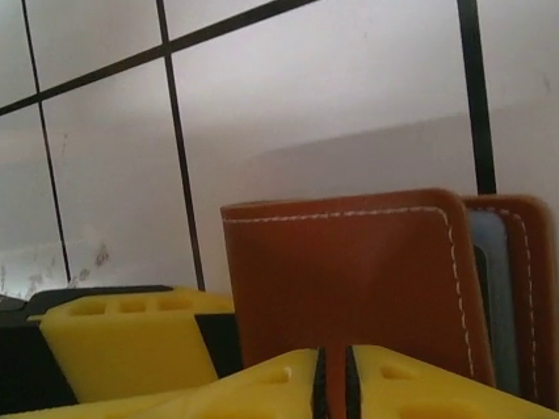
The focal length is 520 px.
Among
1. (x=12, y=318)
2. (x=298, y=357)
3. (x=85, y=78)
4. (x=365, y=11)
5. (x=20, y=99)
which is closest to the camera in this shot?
(x=298, y=357)

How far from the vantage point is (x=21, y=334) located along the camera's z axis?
0.137 m

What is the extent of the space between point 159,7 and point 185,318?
0.095m

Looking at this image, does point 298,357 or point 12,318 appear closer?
point 298,357

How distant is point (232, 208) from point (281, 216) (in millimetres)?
18

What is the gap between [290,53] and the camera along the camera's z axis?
0.129 meters

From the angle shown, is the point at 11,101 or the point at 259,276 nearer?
the point at 259,276

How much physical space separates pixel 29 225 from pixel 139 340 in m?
0.153

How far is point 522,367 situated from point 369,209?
4.4 centimetres

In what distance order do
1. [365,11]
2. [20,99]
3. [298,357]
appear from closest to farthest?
[298,357], [365,11], [20,99]

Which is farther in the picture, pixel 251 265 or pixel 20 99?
pixel 20 99

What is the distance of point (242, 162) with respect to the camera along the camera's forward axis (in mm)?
148

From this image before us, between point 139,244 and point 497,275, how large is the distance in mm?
135

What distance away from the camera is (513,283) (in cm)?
9.8

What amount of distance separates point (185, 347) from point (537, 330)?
9.1 centimetres

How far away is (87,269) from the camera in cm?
23.0

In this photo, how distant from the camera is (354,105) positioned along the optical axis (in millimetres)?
118

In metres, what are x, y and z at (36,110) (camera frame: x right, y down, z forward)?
(-0.109, -0.044, 0.240)

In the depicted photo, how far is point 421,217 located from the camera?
0.284 feet

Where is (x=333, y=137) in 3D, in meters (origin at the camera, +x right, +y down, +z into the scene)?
(0.013, -0.017, 0.124)

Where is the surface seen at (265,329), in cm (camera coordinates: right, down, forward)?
(-0.3, 2.8, 12.5)

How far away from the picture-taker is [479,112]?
0.097 metres

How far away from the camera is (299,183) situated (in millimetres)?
134
